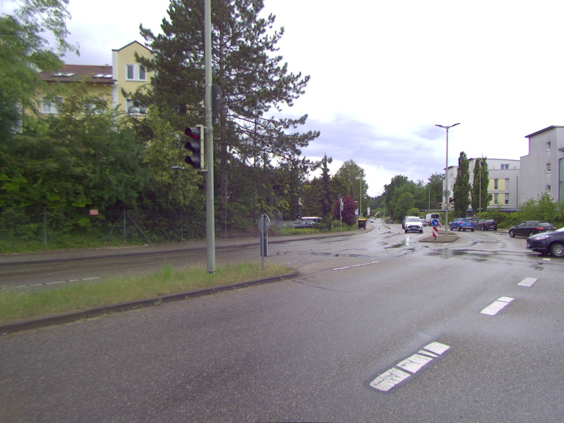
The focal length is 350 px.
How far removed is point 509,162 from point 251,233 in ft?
220

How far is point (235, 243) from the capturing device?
2029 centimetres

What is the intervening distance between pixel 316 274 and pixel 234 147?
12.3 m

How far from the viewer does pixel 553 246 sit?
13.3m

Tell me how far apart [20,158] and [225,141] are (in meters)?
8.88

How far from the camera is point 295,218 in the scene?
5271 centimetres

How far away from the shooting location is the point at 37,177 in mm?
14228

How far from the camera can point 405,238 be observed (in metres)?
36.0

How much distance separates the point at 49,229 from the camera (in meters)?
15.1

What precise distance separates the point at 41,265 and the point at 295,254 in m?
8.91

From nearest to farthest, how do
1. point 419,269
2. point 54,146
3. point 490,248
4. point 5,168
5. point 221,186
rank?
1. point 419,269
2. point 5,168
3. point 54,146
4. point 490,248
5. point 221,186

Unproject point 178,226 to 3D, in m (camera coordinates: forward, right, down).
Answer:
(18.51, -5.41, 0.76)

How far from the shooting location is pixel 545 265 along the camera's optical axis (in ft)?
34.7

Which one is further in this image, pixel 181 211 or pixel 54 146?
pixel 181 211

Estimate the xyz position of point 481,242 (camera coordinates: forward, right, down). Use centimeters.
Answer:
(2056, 1221, 181)

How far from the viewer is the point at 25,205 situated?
1392 cm

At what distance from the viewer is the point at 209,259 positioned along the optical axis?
7.26m

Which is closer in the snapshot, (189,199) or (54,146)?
(54,146)

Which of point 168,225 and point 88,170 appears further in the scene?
point 168,225

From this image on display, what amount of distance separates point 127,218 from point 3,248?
14.8ft

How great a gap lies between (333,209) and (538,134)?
3014cm

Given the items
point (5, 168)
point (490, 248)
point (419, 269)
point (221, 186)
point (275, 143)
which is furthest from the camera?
point (221, 186)

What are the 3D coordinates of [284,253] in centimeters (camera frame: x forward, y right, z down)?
(1489, 11, 172)
